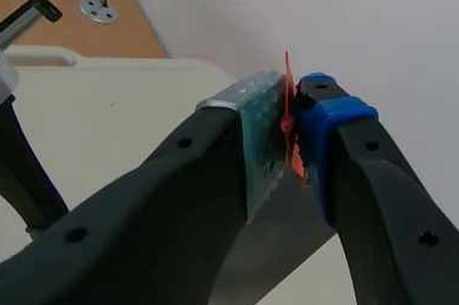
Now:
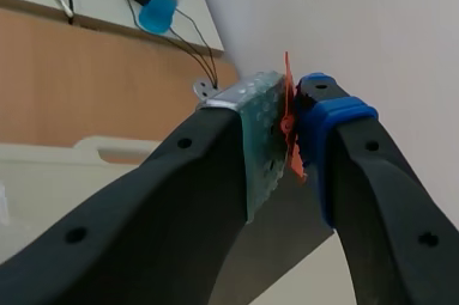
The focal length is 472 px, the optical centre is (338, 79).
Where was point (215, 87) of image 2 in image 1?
[105, 6]
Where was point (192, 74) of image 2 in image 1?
out of view
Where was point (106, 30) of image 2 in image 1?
out of view
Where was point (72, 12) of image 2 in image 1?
out of view
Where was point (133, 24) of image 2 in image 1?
out of view
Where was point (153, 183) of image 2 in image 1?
on the gripper
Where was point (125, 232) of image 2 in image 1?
on the gripper
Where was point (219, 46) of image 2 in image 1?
out of view
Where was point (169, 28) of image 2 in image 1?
out of view
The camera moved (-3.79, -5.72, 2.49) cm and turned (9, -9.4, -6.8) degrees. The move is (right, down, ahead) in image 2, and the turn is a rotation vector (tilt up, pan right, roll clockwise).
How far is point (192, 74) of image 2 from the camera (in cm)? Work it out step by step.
In image 1: out of view, so can't triangulate
Depth ≈ 99.0 cm
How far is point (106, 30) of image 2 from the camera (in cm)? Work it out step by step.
In image 1: out of view, so can't triangulate
Depth ≈ 93.2 cm
